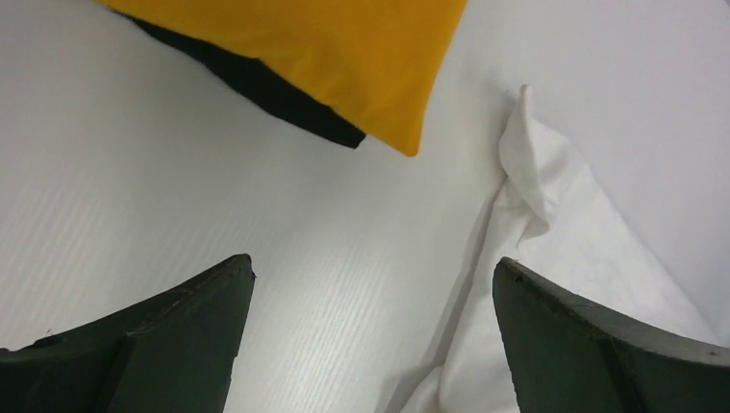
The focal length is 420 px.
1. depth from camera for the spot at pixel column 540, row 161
325 mm.
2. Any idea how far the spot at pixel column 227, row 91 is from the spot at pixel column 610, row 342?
228 mm.
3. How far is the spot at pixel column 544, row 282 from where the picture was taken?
114 mm.
